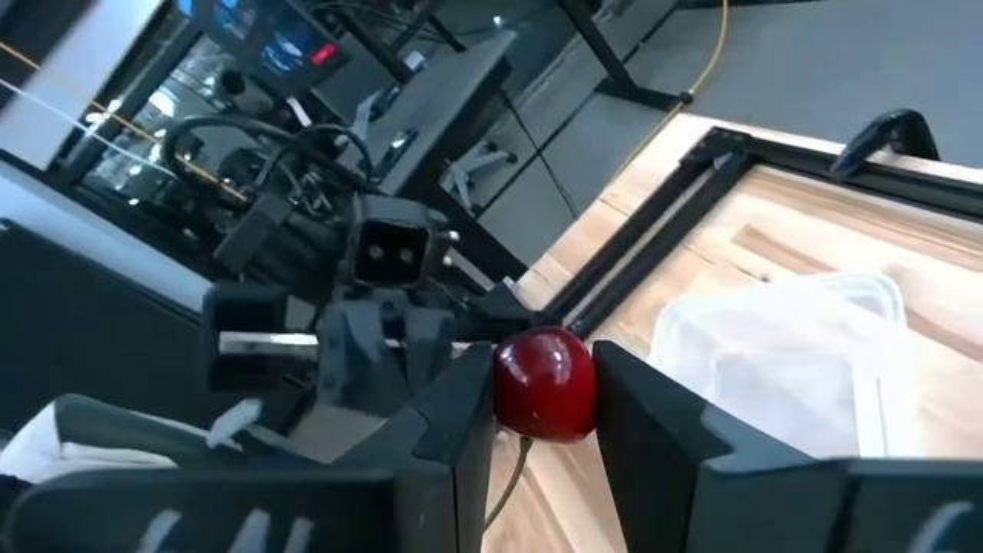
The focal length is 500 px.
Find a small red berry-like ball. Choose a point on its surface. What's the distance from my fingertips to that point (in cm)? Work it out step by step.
Where the fingertips would meet: at (549, 361), depth ≈ 10.9 cm
Small red berry-like ball: at (541, 383), depth ≈ 9.7 cm
Ahead = object depth - fingertip depth = 9.7 - 10.9 = -1.2 cm
Right of the fingertips ≈ -0.3 cm
Down from the fingertips ≈ 0.2 cm
Straight-line distance = sqrt(ahead^2 + right^2 + down^2) = sqrt((-1.2)^2 + (-0.3)^2 + 0.2^2) = 1.3 cm
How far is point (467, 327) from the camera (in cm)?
31.5
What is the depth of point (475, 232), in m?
1.01
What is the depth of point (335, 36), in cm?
90.1
